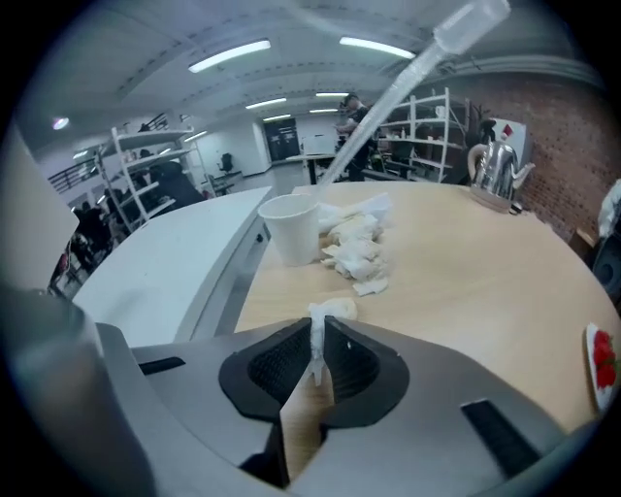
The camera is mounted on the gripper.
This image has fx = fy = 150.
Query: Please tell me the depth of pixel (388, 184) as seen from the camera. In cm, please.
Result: 42.5 centimetres
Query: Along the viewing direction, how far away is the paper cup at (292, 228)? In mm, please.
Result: 150 millimetres
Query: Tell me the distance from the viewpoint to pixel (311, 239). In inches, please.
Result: 6.7 inches
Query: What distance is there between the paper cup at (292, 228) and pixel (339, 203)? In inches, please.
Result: 8.3 inches
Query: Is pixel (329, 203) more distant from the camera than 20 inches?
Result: no
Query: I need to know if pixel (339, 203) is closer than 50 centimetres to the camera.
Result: yes
